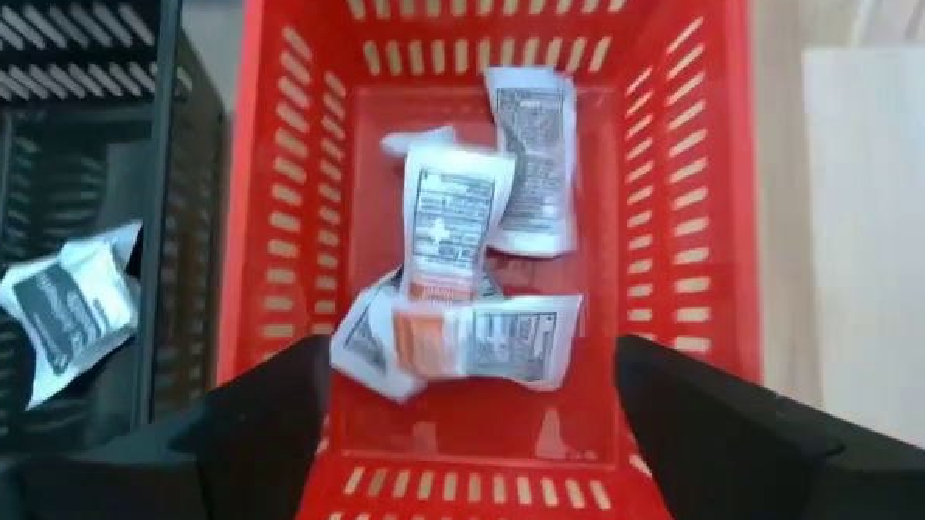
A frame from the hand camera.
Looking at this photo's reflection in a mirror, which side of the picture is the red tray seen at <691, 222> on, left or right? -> Left.
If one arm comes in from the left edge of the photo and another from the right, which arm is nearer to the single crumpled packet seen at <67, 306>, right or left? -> Left.
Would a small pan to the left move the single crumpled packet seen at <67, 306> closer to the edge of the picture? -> No.
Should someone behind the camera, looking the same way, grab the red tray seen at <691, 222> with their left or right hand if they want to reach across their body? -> Left.
